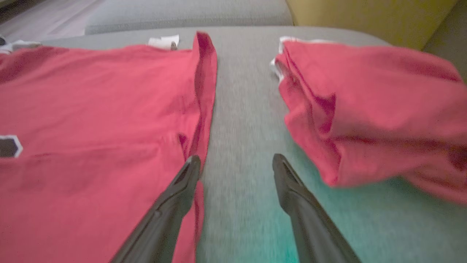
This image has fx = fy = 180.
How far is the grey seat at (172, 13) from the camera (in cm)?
45.6
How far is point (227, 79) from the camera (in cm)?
18.1
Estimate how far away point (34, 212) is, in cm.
10.7
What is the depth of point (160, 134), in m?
0.138
